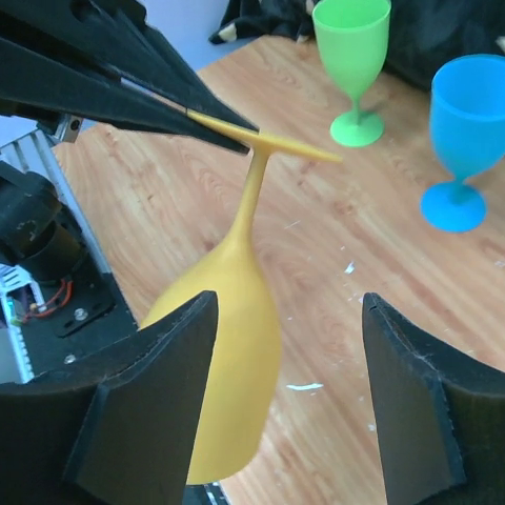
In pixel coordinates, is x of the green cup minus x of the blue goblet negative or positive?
negative

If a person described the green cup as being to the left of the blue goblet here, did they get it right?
yes

